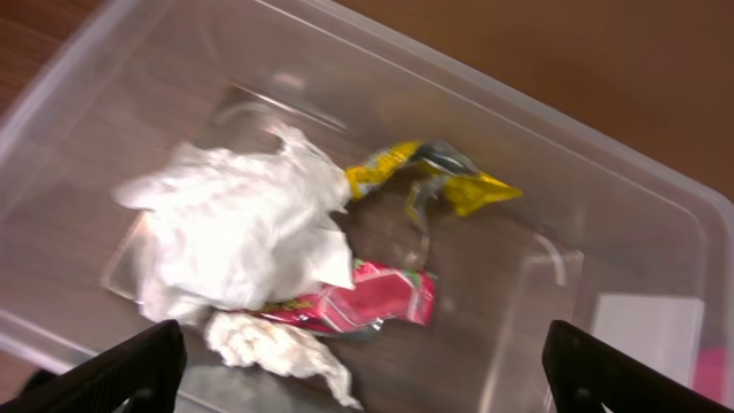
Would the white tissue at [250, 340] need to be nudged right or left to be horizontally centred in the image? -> right
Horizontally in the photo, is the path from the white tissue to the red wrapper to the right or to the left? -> right
